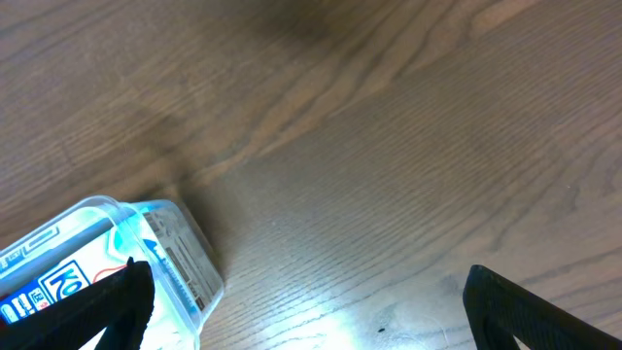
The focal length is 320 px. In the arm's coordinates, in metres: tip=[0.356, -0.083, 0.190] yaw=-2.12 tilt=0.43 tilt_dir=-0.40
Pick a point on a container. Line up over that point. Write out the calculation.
Container: pixel (104, 231)
Where the gripper would land: (323, 211)
Error right in the picture ≈ -0.197 m
Error up in the picture ≈ -0.019 m
Picture right, in the arm's axes = (cos(yaw), sin(yaw)) = (cos(-2.12), sin(-2.12)) = (-0.522, -0.853)
Picture up, in the arm's axes = (-sin(yaw), cos(yaw)) = (0.853, -0.522)
Move = error right * picture right + error up * picture up = -0.197 * (-0.522, -0.853) + (-0.019) * (0.853, -0.522) = (0.087, 0.178) m
New position = tip + move = (0.356, -0.083) + (0.087, 0.178) = (0.443, 0.095) m
Distance to move = sqrt(0.087^2 + 0.178^2) = 0.198 m
Lined up already (within 0.02 m)? 0.198 >= 0.02, so no
